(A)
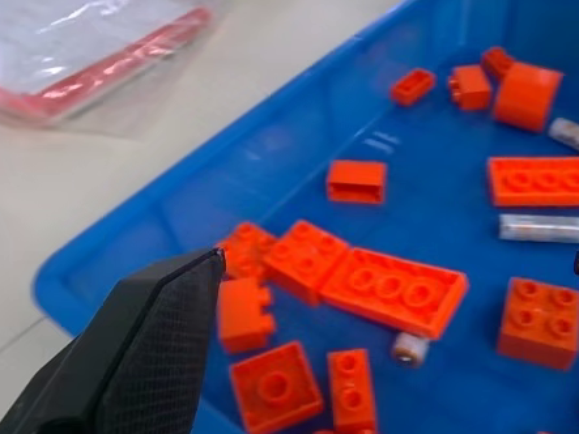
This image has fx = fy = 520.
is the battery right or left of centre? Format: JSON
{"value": "right"}
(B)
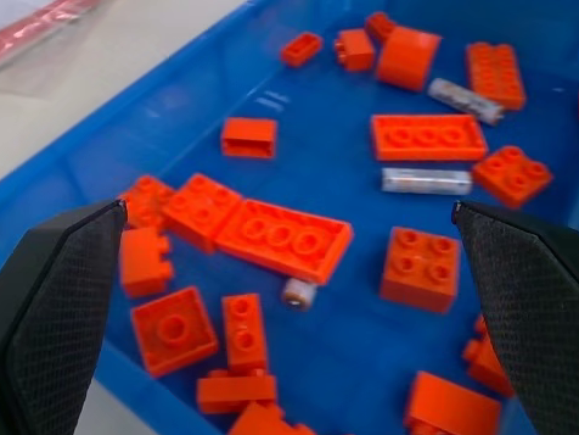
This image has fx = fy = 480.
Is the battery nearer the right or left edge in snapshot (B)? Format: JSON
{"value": "right"}
